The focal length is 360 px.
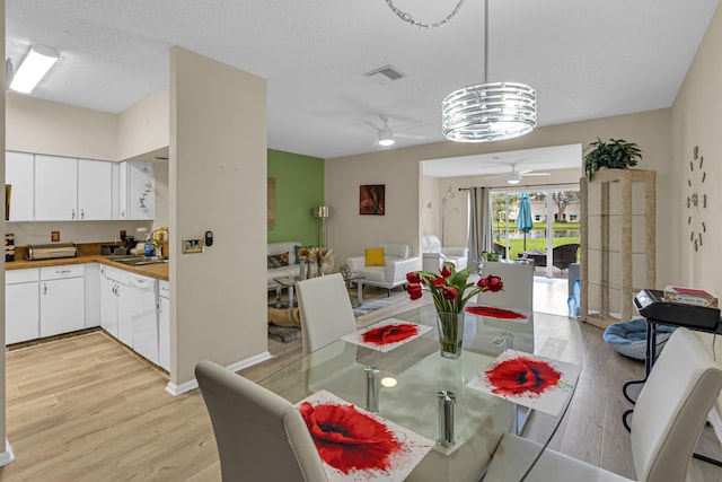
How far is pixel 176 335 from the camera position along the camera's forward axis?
105 inches

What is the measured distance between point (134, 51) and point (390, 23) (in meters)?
1.97

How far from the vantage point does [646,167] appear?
4207mm

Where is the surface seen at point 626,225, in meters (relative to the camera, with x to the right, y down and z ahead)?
(2.88, -0.17, 3.84)

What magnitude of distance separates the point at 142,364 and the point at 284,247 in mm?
3346

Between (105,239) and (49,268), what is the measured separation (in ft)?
2.70

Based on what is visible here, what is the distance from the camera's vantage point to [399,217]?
6551 mm

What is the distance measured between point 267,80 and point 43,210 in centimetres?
281

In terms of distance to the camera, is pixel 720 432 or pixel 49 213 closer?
pixel 720 432

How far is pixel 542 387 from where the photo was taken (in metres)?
1.37

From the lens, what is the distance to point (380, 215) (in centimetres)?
674

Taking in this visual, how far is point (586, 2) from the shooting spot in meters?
2.13

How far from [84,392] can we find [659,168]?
20.0 ft

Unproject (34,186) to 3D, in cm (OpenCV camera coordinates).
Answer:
(-342, -57, 372)

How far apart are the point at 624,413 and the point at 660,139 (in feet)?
11.2

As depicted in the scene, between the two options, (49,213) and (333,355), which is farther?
(49,213)

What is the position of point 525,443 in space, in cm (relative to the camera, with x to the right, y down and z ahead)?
(58, 71, 125)

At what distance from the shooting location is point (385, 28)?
2432 millimetres

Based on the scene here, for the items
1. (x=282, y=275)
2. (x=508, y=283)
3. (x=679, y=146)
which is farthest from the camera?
(x=282, y=275)

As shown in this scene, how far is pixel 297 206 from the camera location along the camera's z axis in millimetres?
6836

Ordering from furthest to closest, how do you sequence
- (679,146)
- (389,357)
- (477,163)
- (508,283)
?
(477,163)
(679,146)
(508,283)
(389,357)

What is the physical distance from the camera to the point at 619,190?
4.12m

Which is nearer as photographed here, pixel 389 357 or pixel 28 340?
pixel 389 357
